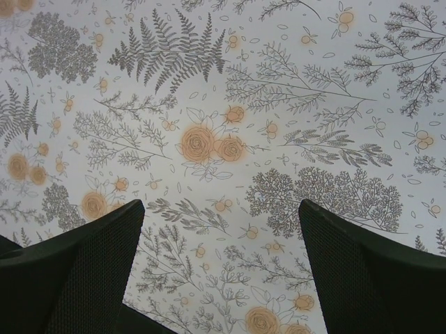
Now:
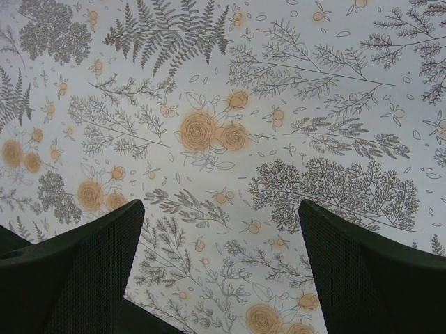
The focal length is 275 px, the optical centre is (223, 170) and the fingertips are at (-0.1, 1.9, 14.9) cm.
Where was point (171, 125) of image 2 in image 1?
[172, 138]
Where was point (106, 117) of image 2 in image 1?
[111, 131]
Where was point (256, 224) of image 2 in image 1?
[253, 230]
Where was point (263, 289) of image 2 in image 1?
[261, 292]
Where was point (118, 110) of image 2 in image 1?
[122, 125]
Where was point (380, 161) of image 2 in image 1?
[365, 169]
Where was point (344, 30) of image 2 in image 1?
[329, 51]
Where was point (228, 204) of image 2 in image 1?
[226, 212]
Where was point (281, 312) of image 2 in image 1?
[279, 314]
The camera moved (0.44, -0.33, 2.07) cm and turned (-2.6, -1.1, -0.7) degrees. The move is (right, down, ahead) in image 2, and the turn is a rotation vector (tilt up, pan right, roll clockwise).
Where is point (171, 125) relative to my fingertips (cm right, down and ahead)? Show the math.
Match in image 1: (172, 138)
Lens distortion: small
Without the rotation = (172, 138) rotated by (2.6, 1.1, 0.7) degrees = (178, 125)
Shift in x = 178 - 171 = 7 px, too small to triangulate
Depth ≈ 30.9 cm
Right of the camera = (x - centre x) · depth / focal length = (171 - 223) · 30.9 / 275 = -5.8 cm
Down from the camera = (y - centre y) · depth / focal length = (125 - 170) · 30.9 / 275 = -5.1 cm
Offset = (right, down, depth) - fingertips = (-5.8, -5.1, 30.9) - (-0.1, 1.9, 14.9) = (-5.7, -7.0, 16.0) cm
Would the fingertips close on that exact spot? no
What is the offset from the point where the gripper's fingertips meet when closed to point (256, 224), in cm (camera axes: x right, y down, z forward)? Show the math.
Match in image 1: (253, 230)
Lens distortion: small
Without the rotation = (253, 230) rotated by (2.6, 1.1, 0.7) degrees = (257, 218)
Shift in y = 218 - 224 = -6 px, too small to triangulate
Depth ≈ 29.0 cm
Right of the camera = (x - centre x) · depth / focal length = (256 - 223) · 29.0 / 275 = 3.5 cm
Down from the camera = (y - centre y) · depth / focal length = (224 - 170) · 29.0 / 275 = 5.7 cm
Offset = (right, down, depth) - fingertips = (3.5, 5.7, 29.0) - (-0.1, 1.9, 14.9) = (3.6, 3.8, 14.1) cm
Would the fingertips close on that exact spot? no
